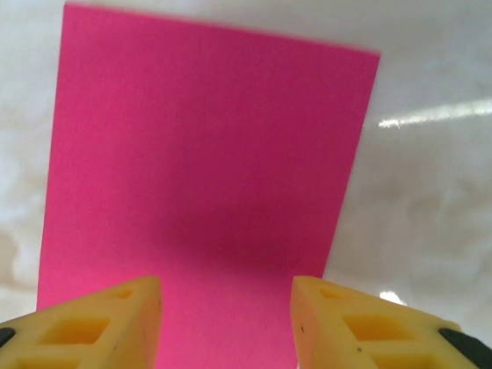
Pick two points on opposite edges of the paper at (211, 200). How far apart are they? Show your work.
Real span: about 9.4 cm
Endpoints: (48, 175), (336, 220)
Span in the image = sqrt((336 - 48)^2 + (220 - 175)^2) = 291 px
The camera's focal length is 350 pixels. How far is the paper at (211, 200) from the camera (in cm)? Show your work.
Distance = focal length * real span / span in the image = 350 * 9.4 / 291 = 11.3 cm
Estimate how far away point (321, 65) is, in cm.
9.5
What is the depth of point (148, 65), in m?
0.103
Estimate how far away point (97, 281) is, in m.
0.119
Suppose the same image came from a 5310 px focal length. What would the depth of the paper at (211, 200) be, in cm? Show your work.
Distance = focal length * real span / span in the image = 5310 * 9.4 / 291 = 171.5 cm
